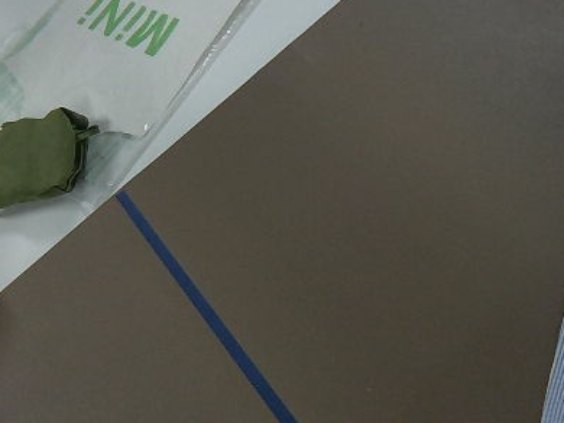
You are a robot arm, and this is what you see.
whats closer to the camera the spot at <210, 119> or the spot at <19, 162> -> The spot at <210, 119>, by the look of it.
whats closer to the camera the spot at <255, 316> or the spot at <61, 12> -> The spot at <255, 316>, by the look of it.
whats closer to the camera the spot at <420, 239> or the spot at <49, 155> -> The spot at <420, 239>, by the look of it.
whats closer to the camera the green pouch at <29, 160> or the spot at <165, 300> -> The spot at <165, 300>, by the look of it.
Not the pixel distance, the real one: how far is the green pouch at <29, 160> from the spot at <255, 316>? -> That's roughly 38.8 centimeters.
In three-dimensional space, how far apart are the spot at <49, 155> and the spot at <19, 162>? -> It comes to 4.2 centimeters.
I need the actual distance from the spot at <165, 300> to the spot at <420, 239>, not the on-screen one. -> About 21.1 centimeters apart.
